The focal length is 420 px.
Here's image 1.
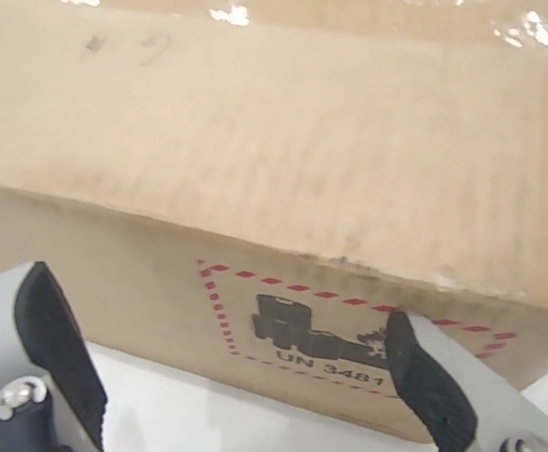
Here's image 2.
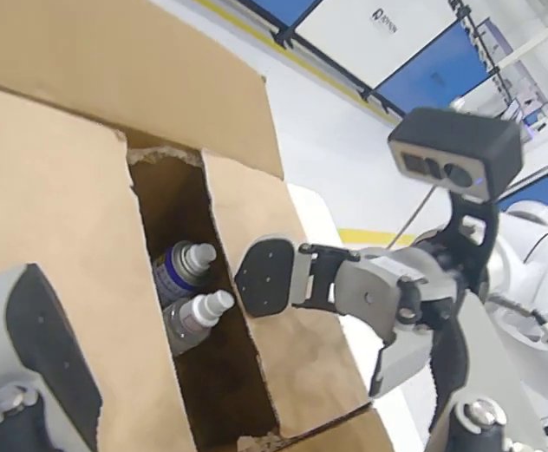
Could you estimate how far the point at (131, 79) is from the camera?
Approx. 12.1 inches.

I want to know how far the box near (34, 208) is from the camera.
Approx. 8.2 inches.

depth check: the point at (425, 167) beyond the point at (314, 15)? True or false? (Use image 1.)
False.

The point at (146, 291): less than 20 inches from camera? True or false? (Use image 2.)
True.

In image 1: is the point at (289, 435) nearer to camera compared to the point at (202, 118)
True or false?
False.

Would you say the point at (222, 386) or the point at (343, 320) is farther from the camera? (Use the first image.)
The point at (222, 386).

